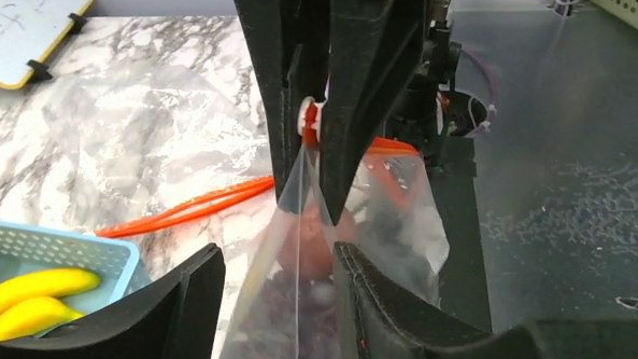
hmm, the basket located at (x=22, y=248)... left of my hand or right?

left

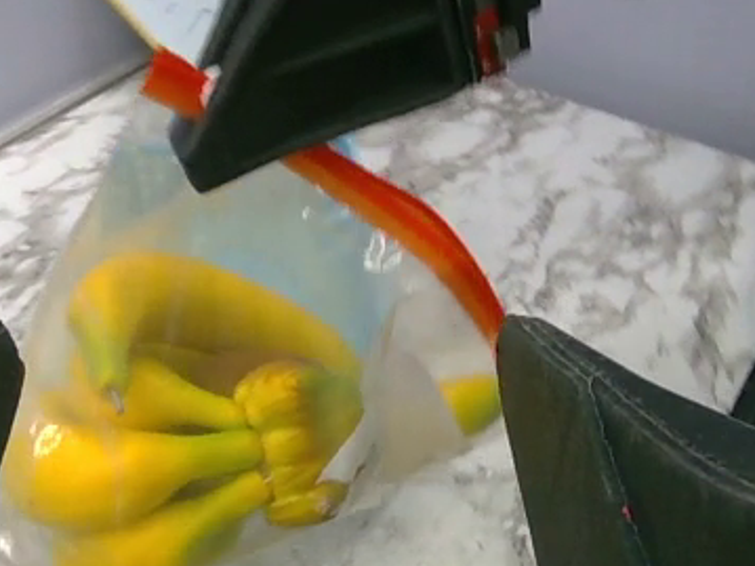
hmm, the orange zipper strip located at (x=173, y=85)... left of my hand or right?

left

